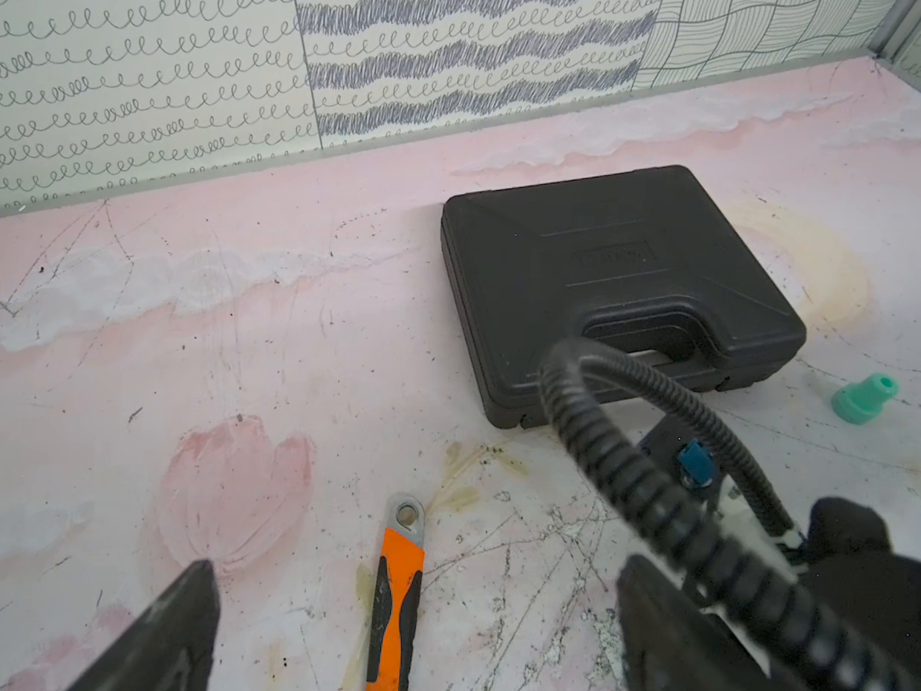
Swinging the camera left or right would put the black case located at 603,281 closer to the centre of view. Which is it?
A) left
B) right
B

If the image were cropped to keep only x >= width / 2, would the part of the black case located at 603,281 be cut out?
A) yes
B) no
B

